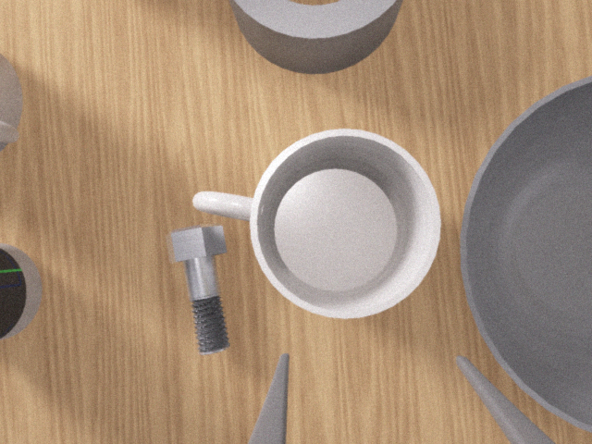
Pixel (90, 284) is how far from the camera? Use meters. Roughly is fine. 0.27 meters
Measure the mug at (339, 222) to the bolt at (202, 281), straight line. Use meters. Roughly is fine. 0.09 meters
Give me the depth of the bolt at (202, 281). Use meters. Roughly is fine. 0.25 meters
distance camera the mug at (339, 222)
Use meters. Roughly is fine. 0.26 meters
